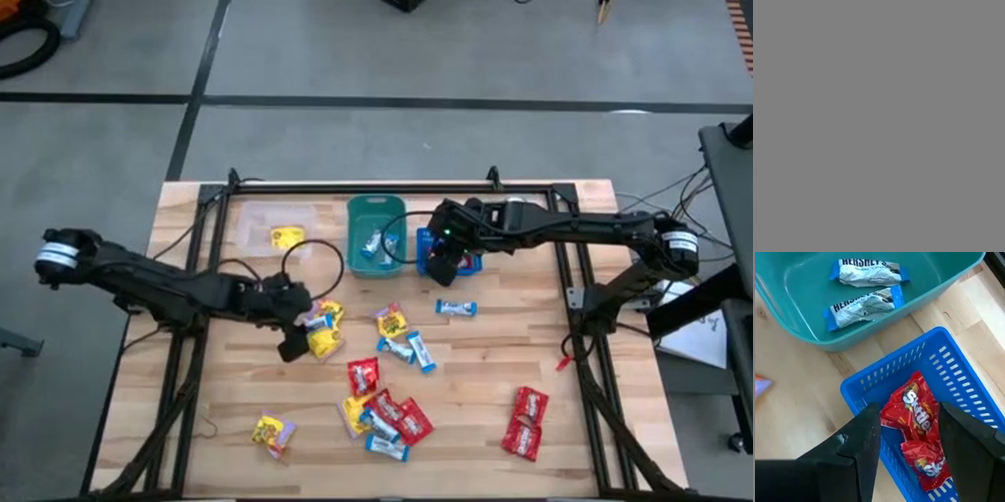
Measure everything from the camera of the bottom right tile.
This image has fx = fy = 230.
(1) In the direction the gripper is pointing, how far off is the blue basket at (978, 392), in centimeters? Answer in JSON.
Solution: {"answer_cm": 9.9}
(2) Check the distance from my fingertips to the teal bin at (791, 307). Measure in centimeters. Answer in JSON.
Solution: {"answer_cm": 20.8}
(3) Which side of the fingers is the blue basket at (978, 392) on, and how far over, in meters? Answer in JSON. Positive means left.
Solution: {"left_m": -0.069}
